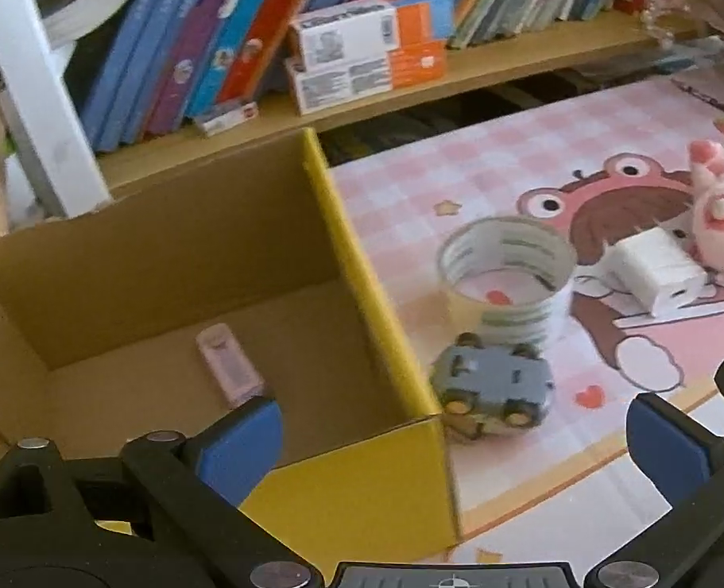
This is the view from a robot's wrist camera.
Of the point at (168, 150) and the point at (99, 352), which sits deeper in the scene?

the point at (168, 150)

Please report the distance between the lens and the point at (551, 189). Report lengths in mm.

448 mm

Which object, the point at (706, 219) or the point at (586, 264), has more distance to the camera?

the point at (586, 264)

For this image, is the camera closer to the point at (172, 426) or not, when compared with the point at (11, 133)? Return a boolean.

true

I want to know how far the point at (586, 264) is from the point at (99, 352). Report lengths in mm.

347 mm

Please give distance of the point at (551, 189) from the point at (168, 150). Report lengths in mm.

338 mm

